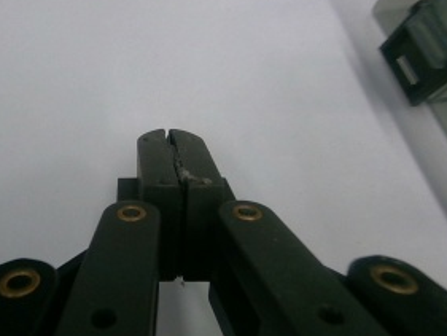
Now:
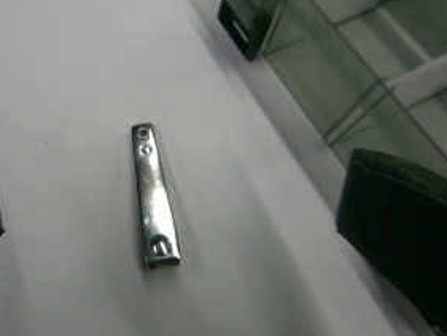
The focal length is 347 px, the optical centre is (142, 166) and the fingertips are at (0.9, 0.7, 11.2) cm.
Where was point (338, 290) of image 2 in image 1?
out of view
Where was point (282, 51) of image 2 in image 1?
out of view
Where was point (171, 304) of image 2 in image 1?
out of view
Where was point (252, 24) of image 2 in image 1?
[443, 63]
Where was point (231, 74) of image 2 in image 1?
[383, 114]
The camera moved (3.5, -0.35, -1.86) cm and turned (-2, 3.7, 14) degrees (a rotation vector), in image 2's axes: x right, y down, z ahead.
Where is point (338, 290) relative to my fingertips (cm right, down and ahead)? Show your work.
Match in image 1: out of view, so can't triangulate
Estimated depth ≈ 11.9 cm
Right of the camera = (x - centre x) * depth / focal length = (338 - 142) * 11.9 / 347 = 6.7 cm
Down from the camera = (y - centre y) * depth / focal length = (290 - 166) * 11.9 / 347 = 4.3 cm
From the fingertips = (right, down, depth) - fingertips = (6.7, 4.3, 11.9) - (0.9, 0.7, 11.2) = (5.8, 3.6, 0.7) cm
Between the fingers? no
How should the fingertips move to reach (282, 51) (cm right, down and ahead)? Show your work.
Match in image 1: out of view, so can't triangulate
Estimated depth ≈ 13.4 cm
Right of the camera = (x - centre x) * depth / focal length = (282 - 142) * 13.4 / 347 = 5.4 cm
Down from the camera = (y - centre y) * depth / focal length = (51 - 166) * 13.4 / 347 = -4.4 cm
From the fingertips = (right, down, depth) - fingertips = (5.4, -4.4, 13.4) - (0.9, 0.7, 11.2) = (4.5, -5.1, 2.2) cm
Between the fingers? no
